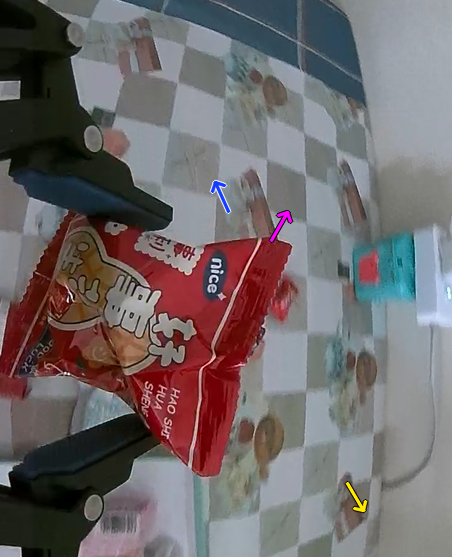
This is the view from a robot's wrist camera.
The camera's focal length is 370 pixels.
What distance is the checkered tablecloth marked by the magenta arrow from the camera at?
About 42.6 centimeters.
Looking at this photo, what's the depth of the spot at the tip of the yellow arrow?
About 41.1 centimeters.
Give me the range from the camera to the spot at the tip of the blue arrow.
About 38.2 centimeters.
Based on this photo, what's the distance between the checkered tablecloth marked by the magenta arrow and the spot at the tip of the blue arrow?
About 9.7 centimeters.
